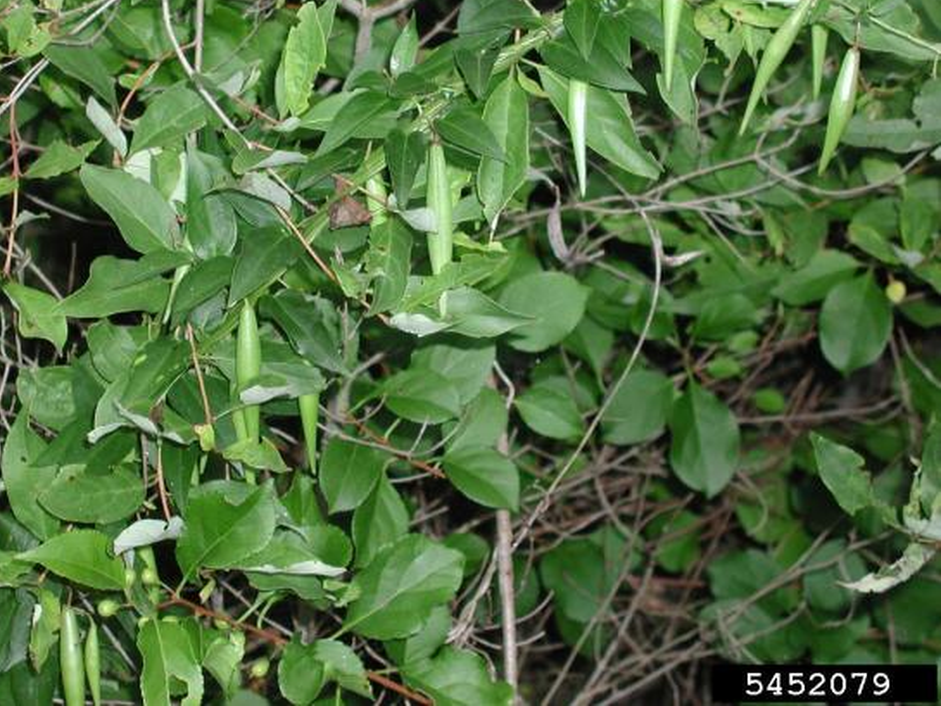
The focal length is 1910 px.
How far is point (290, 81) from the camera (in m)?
0.773
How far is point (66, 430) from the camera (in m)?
0.786
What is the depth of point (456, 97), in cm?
76.9
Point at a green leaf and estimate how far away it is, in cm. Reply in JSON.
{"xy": [510, 144], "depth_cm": 77.5}
